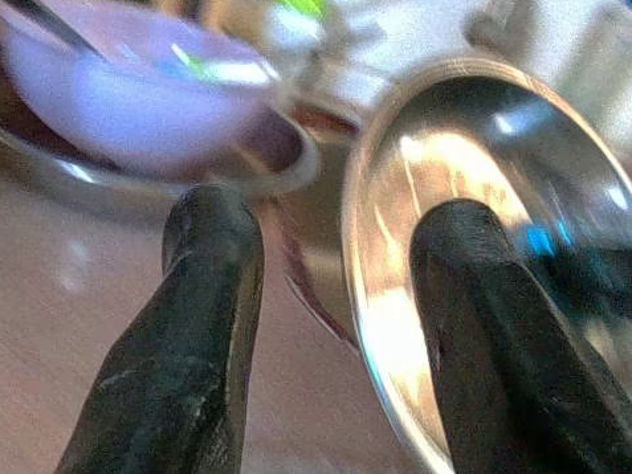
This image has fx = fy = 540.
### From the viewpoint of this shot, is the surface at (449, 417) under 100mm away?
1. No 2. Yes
2. Yes

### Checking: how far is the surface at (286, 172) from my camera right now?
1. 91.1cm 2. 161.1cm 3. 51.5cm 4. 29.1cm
4. 29.1cm

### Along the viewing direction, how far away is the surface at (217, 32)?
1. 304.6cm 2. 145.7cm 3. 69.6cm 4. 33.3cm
4. 33.3cm

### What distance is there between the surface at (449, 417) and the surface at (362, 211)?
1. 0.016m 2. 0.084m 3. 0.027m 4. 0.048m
2. 0.084m

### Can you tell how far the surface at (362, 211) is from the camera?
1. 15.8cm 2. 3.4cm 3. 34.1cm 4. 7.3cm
1. 15.8cm

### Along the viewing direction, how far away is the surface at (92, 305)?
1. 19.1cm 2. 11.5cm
1. 19.1cm

